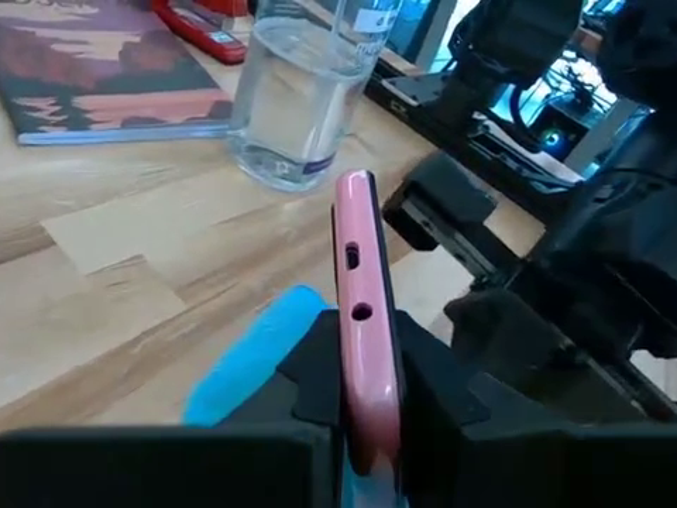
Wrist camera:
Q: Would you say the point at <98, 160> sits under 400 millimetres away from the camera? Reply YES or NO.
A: YES
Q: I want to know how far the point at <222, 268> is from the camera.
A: 231 millimetres
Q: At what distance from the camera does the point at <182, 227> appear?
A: 243 millimetres
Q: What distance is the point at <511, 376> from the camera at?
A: 167 millimetres
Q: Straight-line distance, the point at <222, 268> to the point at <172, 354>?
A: 55 millimetres
